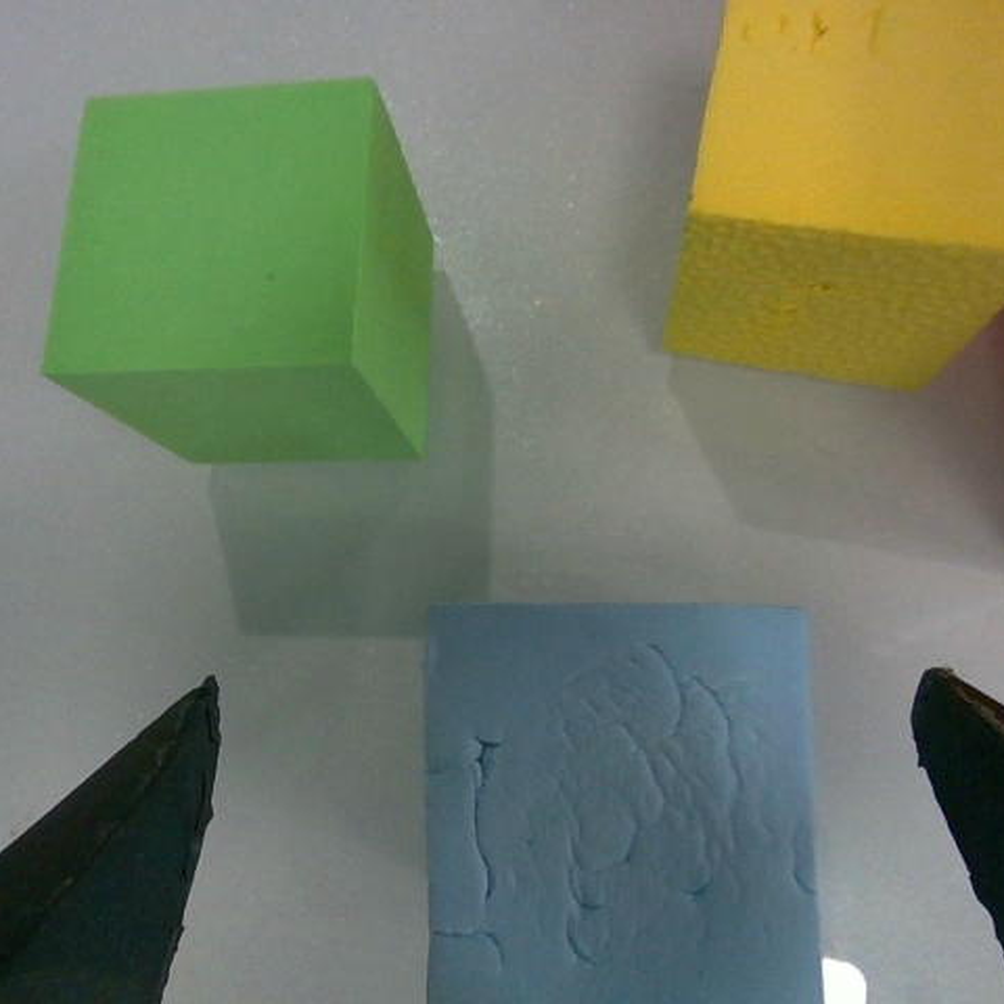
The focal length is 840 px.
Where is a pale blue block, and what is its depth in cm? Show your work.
Pixel: (618, 751)
Edges: (427, 804), (810, 804)
Apparent span = 810 - 427 = 383 px
True span ≈ 5.6 cm
Depth = focal length * true span / apparent span = 840 * 5.6 / 383 = 12.3 cm
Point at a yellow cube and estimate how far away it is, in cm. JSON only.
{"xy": [877, 176], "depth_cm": 14.2}
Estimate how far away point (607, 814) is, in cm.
12.3
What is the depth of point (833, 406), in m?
0.199
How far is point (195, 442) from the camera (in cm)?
19.6
